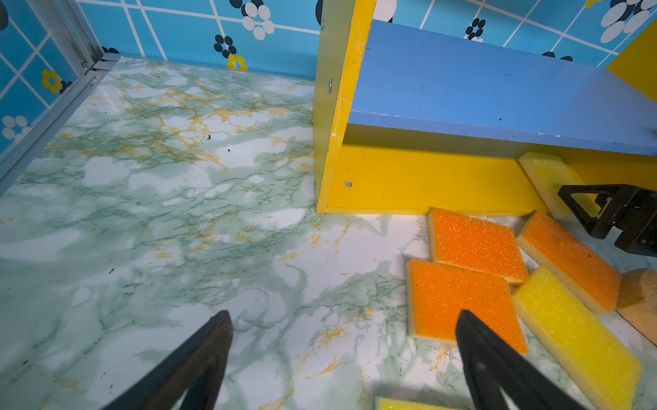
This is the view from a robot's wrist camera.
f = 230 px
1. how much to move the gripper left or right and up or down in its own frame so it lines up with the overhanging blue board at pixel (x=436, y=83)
Move the gripper 10.2 cm to the right and 7.5 cm up.
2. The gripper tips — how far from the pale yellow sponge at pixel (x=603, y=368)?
Estimated at 32.1 cm.
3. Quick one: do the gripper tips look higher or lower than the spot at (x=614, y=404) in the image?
The gripper tips are higher in the image.
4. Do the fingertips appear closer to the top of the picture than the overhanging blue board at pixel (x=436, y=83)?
No.
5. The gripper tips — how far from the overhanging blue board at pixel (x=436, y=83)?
Estimated at 23.7 cm.
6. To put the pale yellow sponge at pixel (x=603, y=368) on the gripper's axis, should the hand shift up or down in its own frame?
For pointing at the pale yellow sponge at pixel (x=603, y=368), the required vertical shift in gripper coordinates is down.
